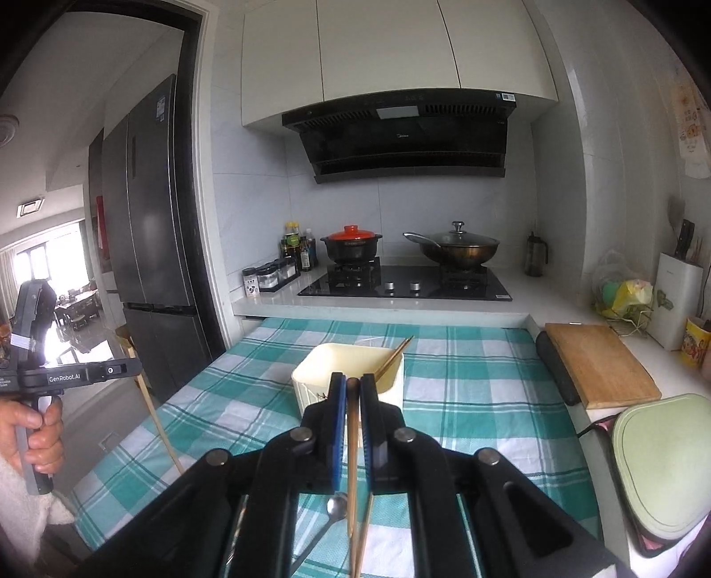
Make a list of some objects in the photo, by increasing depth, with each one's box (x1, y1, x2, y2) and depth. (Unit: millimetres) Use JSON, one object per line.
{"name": "metal spoon", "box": [290, 492, 348, 575], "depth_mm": 299}
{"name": "cream plastic container", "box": [292, 343, 404, 415], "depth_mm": 461}
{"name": "black range hood", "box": [282, 88, 516, 183], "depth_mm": 904}
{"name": "gray refrigerator", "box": [102, 75, 213, 401], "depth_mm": 997}
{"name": "black pot with red lid", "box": [321, 225, 382, 264], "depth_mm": 1027}
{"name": "black gas stove", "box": [299, 257, 512, 301], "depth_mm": 1062}

